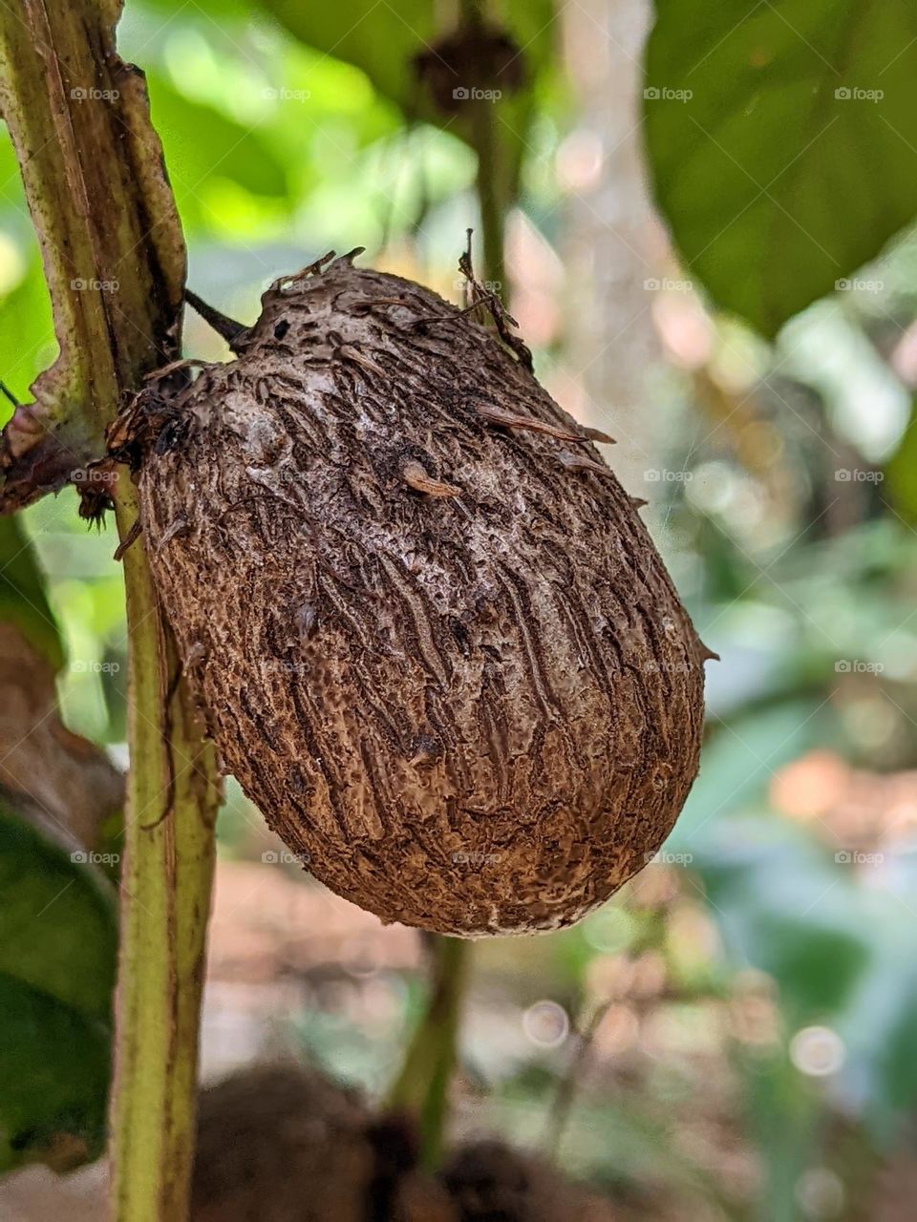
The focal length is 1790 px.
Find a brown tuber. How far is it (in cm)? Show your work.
Pixel: (418, 609)
Opposite edges: (266, 291), (585, 912)
Apparent size = sqrt((585 - 266)^2 + (912 - 291)^2) = 698 px
Actual size: about 7.5 cm
Distance from the camera = focal length * actual size / apparent size = 1790 * 7.5 / 698 = 19.2 cm
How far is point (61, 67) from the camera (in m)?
0.199
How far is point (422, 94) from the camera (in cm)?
26.6
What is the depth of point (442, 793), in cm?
18.8
